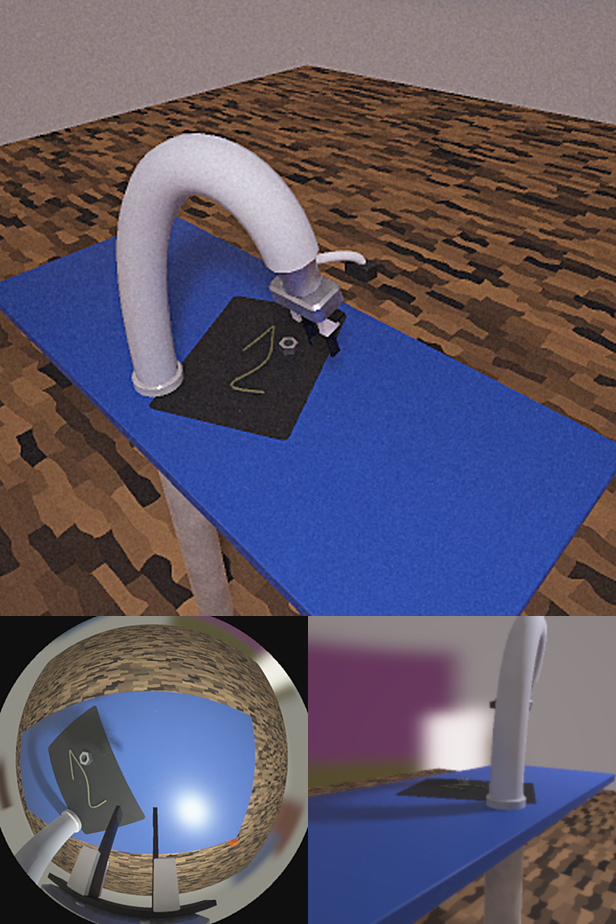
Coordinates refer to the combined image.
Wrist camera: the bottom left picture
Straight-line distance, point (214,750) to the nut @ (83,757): 35.7cm.
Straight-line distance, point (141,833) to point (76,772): 26.7cm.
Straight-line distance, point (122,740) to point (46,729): 37.4cm.
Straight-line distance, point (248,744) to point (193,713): 23.2cm.
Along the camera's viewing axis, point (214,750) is 24.2cm out.
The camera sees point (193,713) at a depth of 23.1cm.
